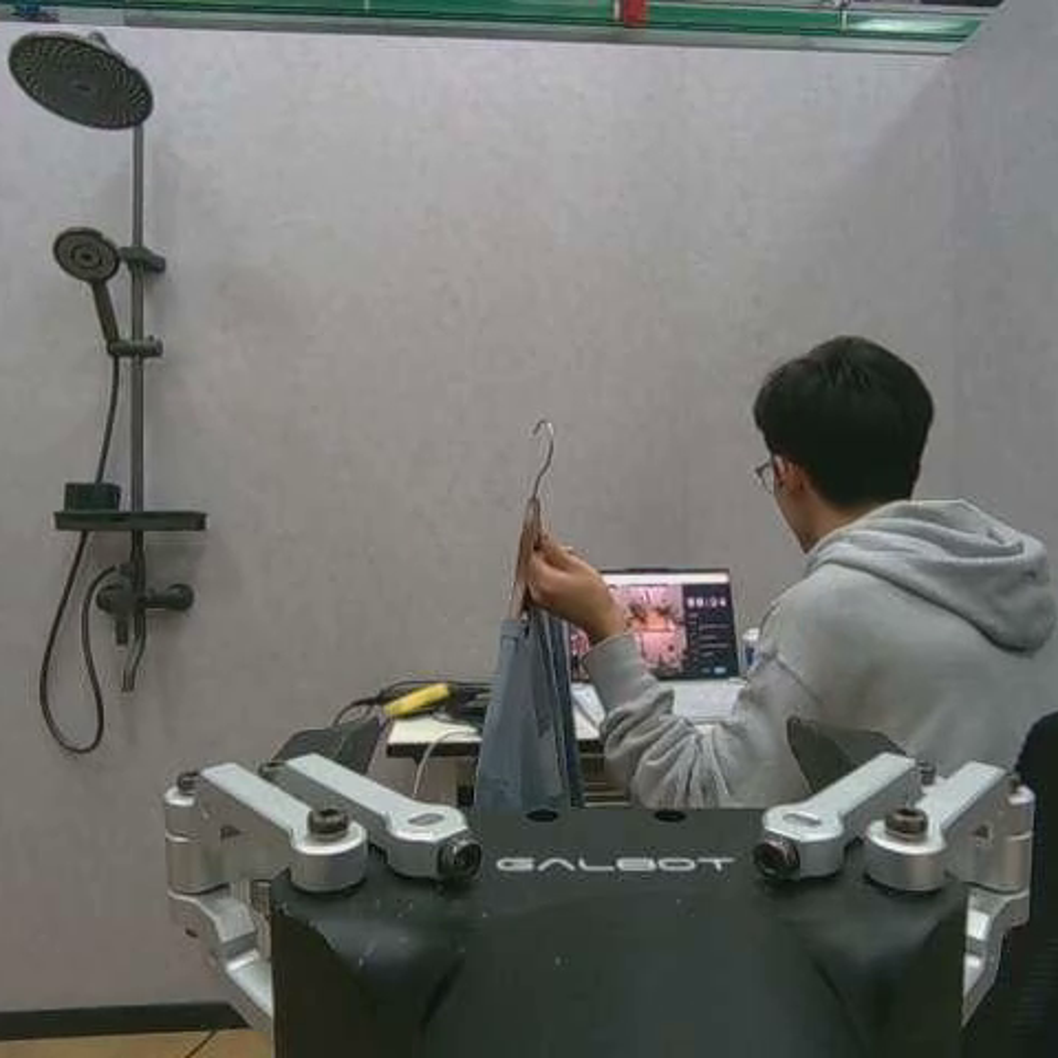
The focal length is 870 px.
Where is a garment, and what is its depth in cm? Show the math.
Position in the image: (918, 633)
Opposite edges: (610, 769), (1049, 595)
Apparent span = sqrt((1049 - 610)^2 + (769 - 595)^2) = 472 px
True span: about 47.6 cm
Depth = focal length * true span / apparent span = 870 * 47.6 / 472 = 87.7 cm
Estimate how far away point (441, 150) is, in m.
1.89
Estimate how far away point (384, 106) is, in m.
1.88
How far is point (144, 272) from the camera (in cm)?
182.7
